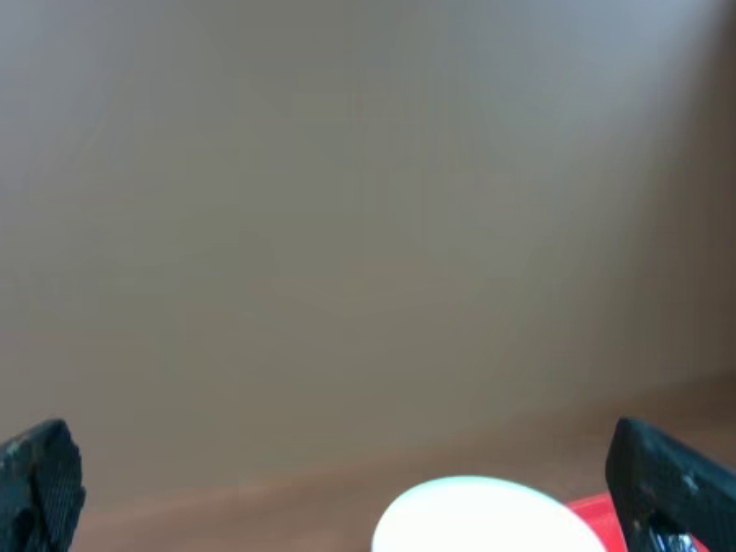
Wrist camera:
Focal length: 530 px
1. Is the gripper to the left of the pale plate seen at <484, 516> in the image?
yep
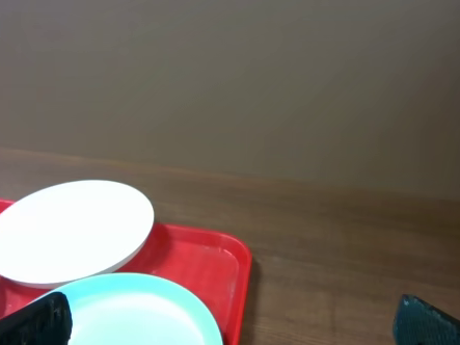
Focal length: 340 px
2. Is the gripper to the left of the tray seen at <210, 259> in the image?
nope
